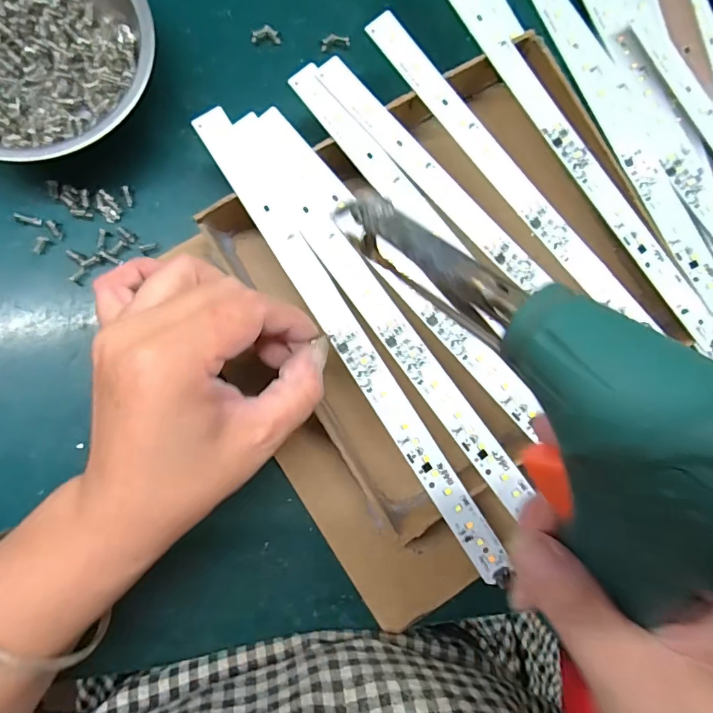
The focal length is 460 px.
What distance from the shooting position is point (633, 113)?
0.294m

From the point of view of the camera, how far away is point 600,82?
0.975 feet

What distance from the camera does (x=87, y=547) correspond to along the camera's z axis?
17.9 centimetres

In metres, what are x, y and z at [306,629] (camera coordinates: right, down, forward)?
(-0.028, 0.154, 0.261)

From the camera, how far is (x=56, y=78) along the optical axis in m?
0.268

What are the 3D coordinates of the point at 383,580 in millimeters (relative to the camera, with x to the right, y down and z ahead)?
(16, 129, 267)

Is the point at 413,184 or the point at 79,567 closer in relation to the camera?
the point at 79,567

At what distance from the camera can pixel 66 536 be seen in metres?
0.183

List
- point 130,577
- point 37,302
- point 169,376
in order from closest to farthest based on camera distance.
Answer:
point 169,376 → point 130,577 → point 37,302

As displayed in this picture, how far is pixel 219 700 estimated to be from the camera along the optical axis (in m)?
0.208

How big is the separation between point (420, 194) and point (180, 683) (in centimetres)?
28.5

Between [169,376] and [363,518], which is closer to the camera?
[169,376]

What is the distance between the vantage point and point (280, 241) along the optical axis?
0.243m

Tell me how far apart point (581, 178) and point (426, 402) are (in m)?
0.153

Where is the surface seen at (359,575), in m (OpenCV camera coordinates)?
(0.002, 0.126, 0.266)

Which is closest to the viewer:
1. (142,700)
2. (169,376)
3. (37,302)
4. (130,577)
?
(169,376)

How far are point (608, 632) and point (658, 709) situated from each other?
0.86 inches

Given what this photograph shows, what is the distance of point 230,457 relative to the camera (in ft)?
0.597

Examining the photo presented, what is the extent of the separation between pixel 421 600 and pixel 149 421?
193mm

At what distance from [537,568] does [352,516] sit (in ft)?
0.450

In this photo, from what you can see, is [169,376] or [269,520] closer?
[169,376]

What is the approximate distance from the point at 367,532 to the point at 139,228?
0.224 m

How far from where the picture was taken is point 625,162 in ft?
0.965
